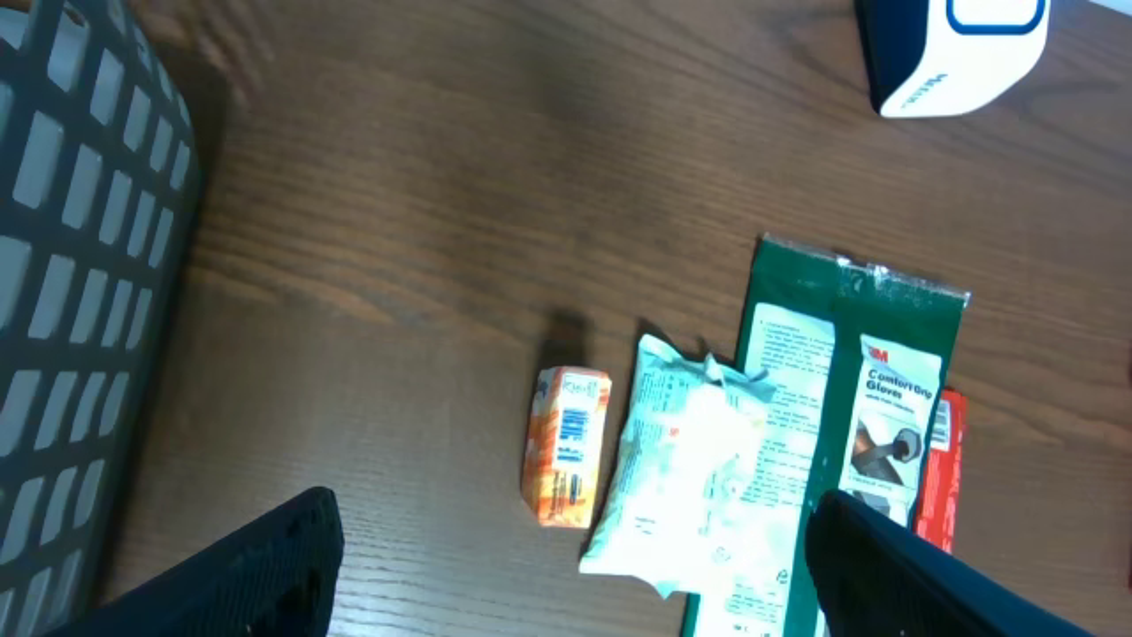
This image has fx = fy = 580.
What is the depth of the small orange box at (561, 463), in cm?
27.2
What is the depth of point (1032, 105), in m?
0.425
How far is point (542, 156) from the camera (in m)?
0.343
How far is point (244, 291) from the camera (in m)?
0.300
